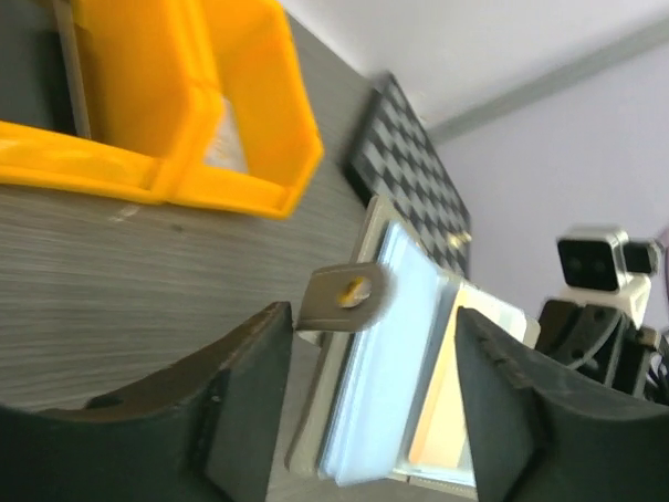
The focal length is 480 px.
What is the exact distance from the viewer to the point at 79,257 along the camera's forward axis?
0.932 feet

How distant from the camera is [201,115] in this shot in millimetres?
289

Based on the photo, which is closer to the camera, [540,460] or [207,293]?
[540,460]

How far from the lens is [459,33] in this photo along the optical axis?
727mm

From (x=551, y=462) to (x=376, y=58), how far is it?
2.514 feet

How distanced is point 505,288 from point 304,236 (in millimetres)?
515

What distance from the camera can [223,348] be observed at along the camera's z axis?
107 mm

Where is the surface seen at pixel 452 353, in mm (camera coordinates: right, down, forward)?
(59, 51, 234)

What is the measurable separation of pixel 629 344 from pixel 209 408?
11.19 inches

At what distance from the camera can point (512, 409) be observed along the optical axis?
0.082 metres

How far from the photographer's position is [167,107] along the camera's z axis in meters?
0.297

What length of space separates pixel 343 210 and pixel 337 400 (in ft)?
1.320

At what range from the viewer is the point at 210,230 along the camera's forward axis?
374 millimetres

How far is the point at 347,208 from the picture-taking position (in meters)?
0.564

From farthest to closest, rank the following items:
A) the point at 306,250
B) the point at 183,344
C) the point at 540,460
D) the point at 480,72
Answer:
1. the point at 480,72
2. the point at 306,250
3. the point at 183,344
4. the point at 540,460

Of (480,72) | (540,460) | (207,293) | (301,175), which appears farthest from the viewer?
(480,72)

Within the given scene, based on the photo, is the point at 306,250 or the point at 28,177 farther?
the point at 306,250

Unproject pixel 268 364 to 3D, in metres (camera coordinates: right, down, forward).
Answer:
(-0.016, 0.028, 0.119)

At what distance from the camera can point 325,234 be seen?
506 mm

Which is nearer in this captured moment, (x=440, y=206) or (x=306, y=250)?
(x=306, y=250)

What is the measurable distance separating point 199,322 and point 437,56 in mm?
625

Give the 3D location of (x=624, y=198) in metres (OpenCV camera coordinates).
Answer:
(0.488, -0.089, 0.759)

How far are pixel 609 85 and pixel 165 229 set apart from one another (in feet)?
2.662
